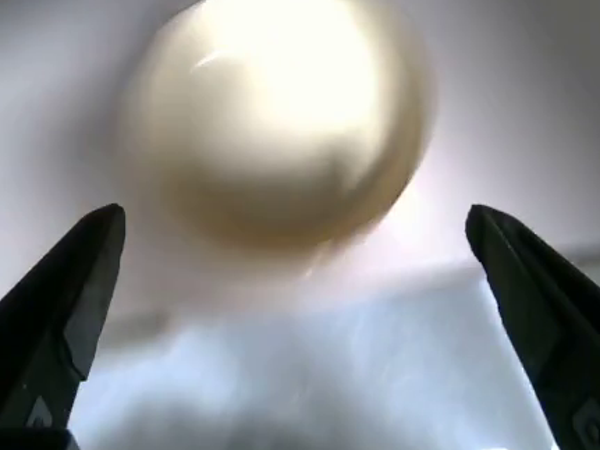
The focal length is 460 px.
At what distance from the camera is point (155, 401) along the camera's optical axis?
0.64 m

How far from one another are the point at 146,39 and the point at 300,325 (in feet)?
1.46

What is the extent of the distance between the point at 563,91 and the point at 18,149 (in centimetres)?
29.3

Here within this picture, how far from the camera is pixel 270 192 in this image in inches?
9.32

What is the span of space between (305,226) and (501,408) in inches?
18.56

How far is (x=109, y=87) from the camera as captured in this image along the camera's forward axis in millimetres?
260

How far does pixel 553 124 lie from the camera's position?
21.8 centimetres

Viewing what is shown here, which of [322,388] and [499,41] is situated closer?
[499,41]

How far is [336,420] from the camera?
599 millimetres

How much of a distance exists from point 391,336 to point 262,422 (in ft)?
0.69

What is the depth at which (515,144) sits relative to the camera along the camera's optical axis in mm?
220

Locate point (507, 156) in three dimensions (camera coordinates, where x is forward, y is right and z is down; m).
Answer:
(0.220, 0.096, -0.032)

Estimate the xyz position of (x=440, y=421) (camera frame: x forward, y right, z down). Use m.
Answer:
(0.580, 0.174, 0.245)

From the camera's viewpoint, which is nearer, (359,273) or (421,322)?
(359,273)

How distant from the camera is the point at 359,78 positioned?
229 millimetres

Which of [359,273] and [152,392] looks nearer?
[359,273]

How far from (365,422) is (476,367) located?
15.6 centimetres

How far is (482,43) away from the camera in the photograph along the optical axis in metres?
0.23

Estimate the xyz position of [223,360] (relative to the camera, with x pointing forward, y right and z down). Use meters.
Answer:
(0.631, -0.108, 0.189)

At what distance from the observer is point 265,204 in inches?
9.30

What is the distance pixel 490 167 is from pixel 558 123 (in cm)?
3.6
